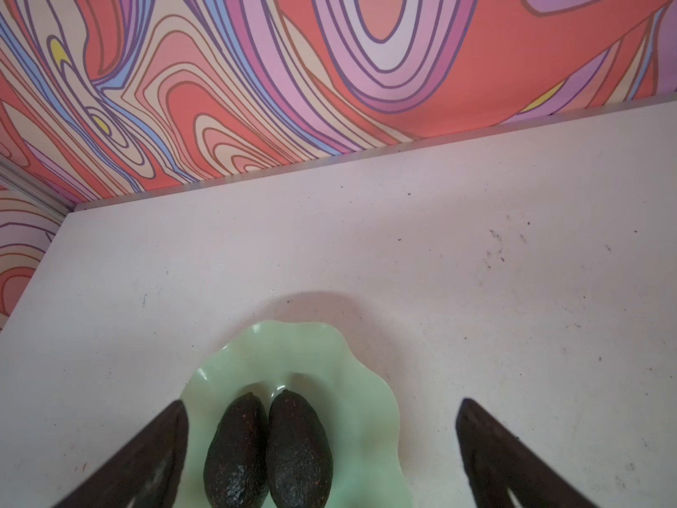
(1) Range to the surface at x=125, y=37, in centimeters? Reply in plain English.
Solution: In this image, the depth of the surface at x=125, y=37 is roughly 35.6 cm.
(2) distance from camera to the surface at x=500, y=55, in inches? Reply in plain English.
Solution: The estimated depth of the surface at x=500, y=55 from the camera is 14.6 in.
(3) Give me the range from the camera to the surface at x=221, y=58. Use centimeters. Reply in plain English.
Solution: The estimated depth of the surface at x=221, y=58 from the camera is 37.7 cm.
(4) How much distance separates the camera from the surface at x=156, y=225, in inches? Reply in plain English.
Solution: Measured from the camera, the surface at x=156, y=225 is 19.6 in away.
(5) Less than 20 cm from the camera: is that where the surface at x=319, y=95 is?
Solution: no
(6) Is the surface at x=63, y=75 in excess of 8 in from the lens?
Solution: yes
